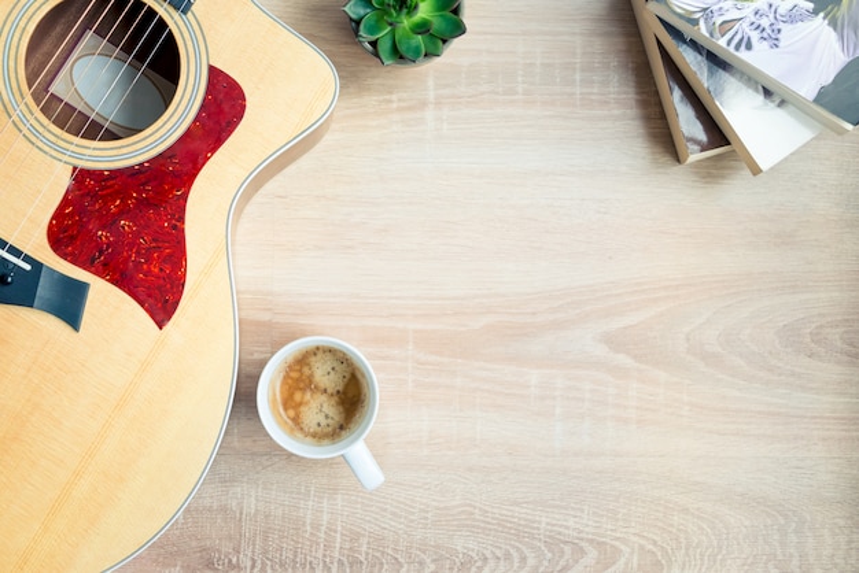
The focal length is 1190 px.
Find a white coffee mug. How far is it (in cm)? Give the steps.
Pixel: (346, 442)
Endpoints: (276, 352), (380, 484)
Span in pixels = √((380 - 276)² + (484 - 352)²) = 168 px
Physical span ≈ 11.4 cm
Distance from the camera = focal length × physical span / span in pixels = 1190 × 11.4 / 168 = 80.8 cm
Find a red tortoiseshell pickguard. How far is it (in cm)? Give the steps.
Pixel: (144, 209)
Endpoints: (100, 277), (232, 80)
Span in pixels = √((232 - 100)² + (277 - 80)²) = 237 px
Physical span ≈ 15.2 cm
Distance from the camera = focal length × physical span / span in pixels = 1190 × 15.2 / 237 = 76.3 cm
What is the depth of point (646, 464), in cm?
86.6
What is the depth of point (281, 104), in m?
0.78
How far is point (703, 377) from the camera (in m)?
0.87
